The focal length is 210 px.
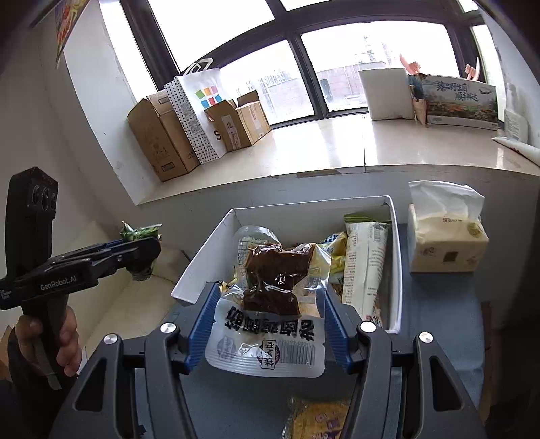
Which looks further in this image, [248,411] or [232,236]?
[232,236]

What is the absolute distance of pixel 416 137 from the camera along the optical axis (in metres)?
0.364

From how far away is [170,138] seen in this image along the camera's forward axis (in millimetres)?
701

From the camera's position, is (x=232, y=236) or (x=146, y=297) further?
(x=146, y=297)

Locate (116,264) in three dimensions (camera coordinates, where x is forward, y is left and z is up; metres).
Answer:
(0.128, 0.115, -0.024)

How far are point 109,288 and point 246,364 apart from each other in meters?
1.320

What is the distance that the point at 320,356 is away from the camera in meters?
0.098

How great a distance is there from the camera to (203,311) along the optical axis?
88 mm

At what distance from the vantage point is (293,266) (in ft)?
0.391

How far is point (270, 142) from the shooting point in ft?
2.258

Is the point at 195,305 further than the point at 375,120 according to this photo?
No

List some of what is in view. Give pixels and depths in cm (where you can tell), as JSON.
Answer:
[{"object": "yellow snack packet", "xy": [320, 418]}, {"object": "green bag", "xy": [139, 233], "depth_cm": 16.2}, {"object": "tissue pack", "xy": [445, 236]}, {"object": "box", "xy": [303, 209], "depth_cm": 33.5}]

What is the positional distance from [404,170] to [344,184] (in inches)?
4.80

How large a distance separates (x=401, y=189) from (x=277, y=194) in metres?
0.269

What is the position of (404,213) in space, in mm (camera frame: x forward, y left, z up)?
(349, -277, 41)

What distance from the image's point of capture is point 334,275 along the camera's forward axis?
0.284m

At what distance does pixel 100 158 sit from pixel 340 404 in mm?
1134

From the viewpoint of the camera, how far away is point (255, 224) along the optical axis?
0.400 meters
